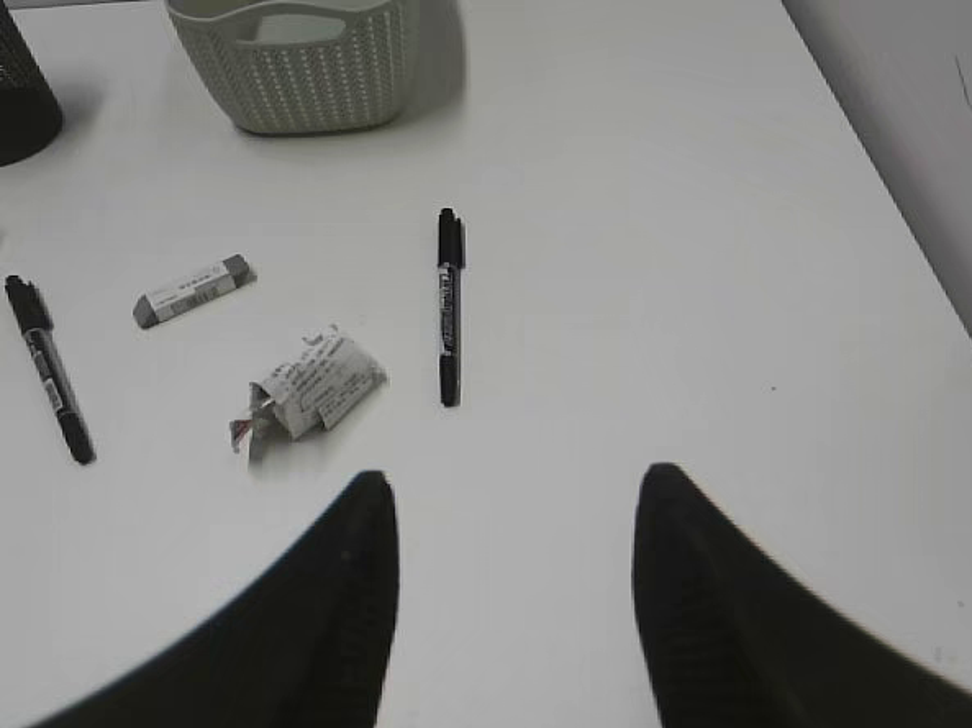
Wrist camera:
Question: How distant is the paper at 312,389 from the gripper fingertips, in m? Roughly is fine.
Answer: About 0.27 metres.

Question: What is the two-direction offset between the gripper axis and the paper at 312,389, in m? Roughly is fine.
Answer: Left by 0.09 metres / down by 0.09 metres.

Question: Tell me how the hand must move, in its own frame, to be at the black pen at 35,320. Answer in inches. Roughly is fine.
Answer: Left by 10 inches / down by 3 inches / forward by 12 inches.

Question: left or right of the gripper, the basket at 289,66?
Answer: Left.

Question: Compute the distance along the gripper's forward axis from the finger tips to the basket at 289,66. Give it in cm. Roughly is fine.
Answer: About 42 centimetres.

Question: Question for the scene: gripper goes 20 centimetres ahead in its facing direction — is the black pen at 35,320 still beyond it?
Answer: Yes.

